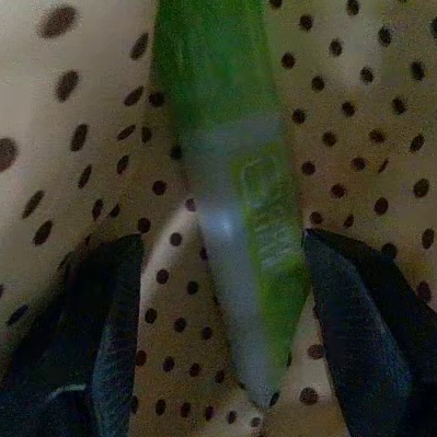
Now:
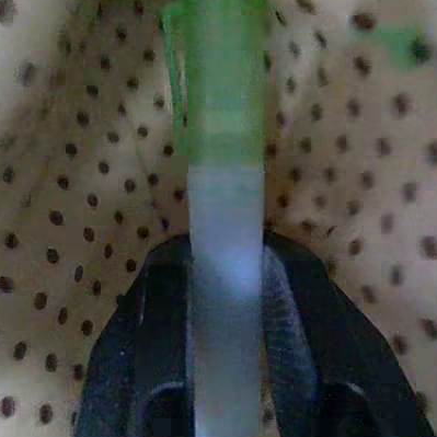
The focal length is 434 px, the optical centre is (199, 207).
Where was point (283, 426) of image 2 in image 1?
on the gripper
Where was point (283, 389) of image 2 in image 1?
on the gripper
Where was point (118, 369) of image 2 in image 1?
on the gripper
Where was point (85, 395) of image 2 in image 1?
on the gripper
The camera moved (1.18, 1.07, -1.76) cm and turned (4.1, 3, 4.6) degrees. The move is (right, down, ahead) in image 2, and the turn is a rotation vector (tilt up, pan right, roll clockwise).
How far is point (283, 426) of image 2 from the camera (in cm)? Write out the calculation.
In image 1: it moves with the camera, so can't triangulate
Estimated depth ≈ 7.1 cm
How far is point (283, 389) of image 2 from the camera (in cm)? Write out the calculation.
In image 1: it moves with the camera, so can't triangulate
Estimated depth ≈ 7.1 cm
